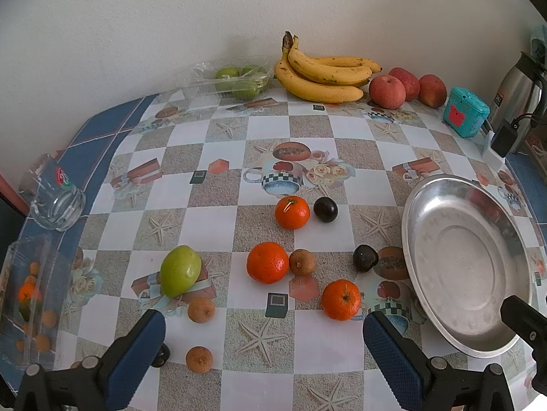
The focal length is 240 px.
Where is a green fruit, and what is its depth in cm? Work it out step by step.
Pixel: (179, 271)
Edge pixels: (163, 260), (194, 285)
Span in pixels = √((194 − 163)² + (285 − 260)²) = 40 px
True span ≈ 3.9 cm
Depth = focal length × true span / span in pixels = 240 × 3.9 / 40 = 23.4 cm
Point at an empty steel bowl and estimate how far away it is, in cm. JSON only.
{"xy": [448, 216], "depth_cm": 25.0}
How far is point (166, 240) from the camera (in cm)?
27.5
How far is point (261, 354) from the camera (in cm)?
20.6
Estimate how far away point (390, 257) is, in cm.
23.7
